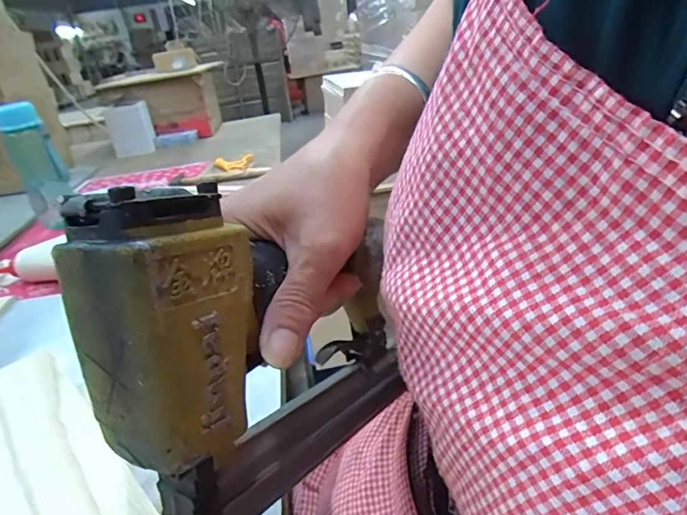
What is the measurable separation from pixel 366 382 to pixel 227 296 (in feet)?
0.49

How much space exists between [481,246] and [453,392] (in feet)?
0.16

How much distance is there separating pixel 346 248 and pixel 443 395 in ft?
0.30

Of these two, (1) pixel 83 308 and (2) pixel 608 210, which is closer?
(2) pixel 608 210

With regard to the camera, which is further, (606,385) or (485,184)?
(485,184)

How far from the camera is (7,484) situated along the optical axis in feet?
0.85

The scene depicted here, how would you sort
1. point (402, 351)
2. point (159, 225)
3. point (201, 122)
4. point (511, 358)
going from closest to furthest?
point (511, 358) < point (159, 225) < point (402, 351) < point (201, 122)

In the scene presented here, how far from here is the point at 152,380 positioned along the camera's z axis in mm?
155

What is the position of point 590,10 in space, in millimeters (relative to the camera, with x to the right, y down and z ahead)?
(68, -69, 134)

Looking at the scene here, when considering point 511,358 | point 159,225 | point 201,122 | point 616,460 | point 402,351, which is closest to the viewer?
point 616,460

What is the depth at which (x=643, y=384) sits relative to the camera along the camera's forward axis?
0.11m

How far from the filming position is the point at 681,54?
11.6 centimetres

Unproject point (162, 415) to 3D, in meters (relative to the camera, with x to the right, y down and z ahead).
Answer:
(-0.063, 0.055, 0.159)

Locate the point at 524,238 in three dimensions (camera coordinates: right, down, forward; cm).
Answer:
(5.3, -0.6, 14.0)

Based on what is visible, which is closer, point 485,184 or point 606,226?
point 606,226

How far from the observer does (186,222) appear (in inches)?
6.54

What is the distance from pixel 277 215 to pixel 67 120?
2596 mm

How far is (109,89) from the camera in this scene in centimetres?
144.1

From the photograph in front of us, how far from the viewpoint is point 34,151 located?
871 millimetres

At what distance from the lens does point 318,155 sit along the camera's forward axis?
235mm

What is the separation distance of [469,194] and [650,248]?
0.06 meters

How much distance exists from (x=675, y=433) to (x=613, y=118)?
0.07m

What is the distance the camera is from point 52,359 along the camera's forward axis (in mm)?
368
